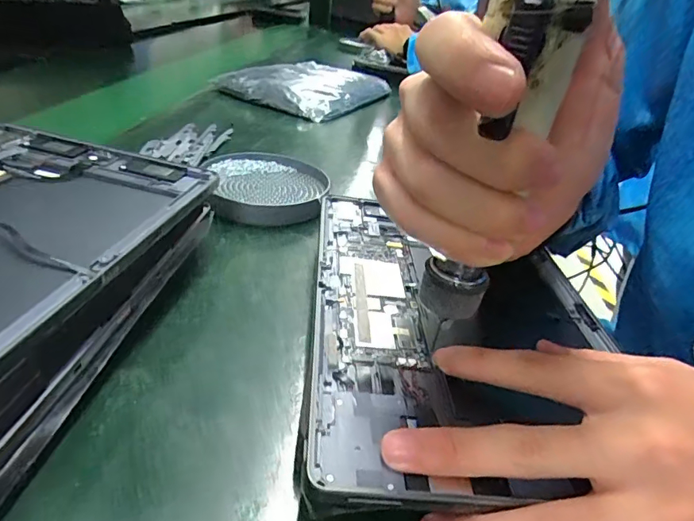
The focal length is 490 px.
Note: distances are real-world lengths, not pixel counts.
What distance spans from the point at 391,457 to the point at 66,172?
0.862ft

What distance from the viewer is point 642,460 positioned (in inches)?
6.67

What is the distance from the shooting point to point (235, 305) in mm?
306

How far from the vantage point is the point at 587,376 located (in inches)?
7.84

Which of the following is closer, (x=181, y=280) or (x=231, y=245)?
(x=181, y=280)

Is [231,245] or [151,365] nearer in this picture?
[151,365]

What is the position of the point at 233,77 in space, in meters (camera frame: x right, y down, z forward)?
(-0.163, -0.263, 0.700)

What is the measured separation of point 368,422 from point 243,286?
0.15 metres

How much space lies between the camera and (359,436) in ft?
0.64

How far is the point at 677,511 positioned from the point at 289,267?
25.0 cm

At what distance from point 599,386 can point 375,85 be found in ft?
2.37

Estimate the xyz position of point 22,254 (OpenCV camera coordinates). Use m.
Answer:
(-0.152, -0.003, 0.229)

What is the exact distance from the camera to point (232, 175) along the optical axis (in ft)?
1.47

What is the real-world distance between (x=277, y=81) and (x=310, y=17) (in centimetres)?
118.7

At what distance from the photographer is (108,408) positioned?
0.736 ft

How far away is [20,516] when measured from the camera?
6.91 inches

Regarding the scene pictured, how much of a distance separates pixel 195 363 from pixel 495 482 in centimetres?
15.9

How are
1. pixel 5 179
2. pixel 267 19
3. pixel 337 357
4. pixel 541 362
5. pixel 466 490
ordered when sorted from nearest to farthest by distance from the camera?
pixel 466 490
pixel 541 362
pixel 337 357
pixel 5 179
pixel 267 19

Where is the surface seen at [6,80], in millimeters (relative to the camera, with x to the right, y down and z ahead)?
(-505, -267, 725)

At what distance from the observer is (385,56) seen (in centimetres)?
103.4

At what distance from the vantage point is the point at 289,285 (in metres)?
0.33

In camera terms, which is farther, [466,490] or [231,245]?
[231,245]

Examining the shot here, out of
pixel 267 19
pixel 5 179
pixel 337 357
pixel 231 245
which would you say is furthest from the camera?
pixel 267 19
